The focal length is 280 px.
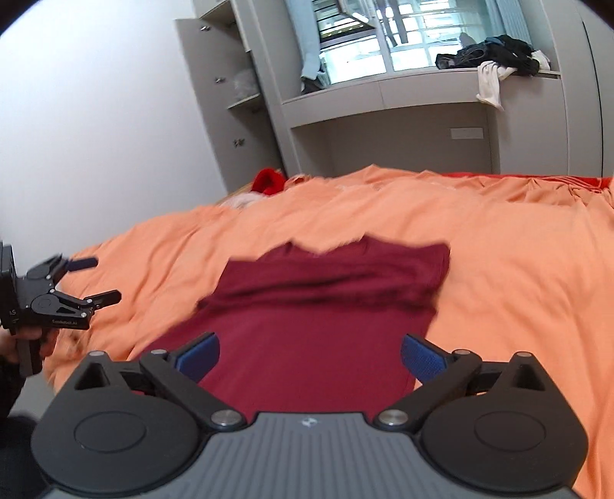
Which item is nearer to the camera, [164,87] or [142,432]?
[142,432]

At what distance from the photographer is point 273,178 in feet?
4.479

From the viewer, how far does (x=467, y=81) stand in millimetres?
1159

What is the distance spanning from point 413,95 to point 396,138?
68.1 cm

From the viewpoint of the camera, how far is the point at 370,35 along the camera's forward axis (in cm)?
175.3

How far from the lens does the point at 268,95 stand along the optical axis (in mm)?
1632

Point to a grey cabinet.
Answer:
(223, 96)

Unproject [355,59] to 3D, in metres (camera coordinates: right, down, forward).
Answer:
(0.397, -1.779, 1.982)

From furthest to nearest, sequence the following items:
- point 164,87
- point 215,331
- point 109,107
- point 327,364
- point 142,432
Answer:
point 164,87 > point 109,107 > point 215,331 > point 327,364 > point 142,432

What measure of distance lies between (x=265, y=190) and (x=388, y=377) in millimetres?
1270

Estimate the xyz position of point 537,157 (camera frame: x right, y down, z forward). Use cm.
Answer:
(134.0, -62.4, 118.3)

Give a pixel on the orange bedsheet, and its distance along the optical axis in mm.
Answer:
(518,276), 302 mm

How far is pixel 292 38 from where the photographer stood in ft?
5.788

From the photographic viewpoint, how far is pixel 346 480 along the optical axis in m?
0.040

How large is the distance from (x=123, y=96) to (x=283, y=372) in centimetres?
191.8

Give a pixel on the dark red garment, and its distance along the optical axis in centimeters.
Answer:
(326,307), 38.6 centimeters

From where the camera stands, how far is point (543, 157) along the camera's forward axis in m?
1.159

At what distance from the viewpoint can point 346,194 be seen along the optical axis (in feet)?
2.437

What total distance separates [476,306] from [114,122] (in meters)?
1.938

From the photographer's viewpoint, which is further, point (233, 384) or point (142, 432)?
point (233, 384)
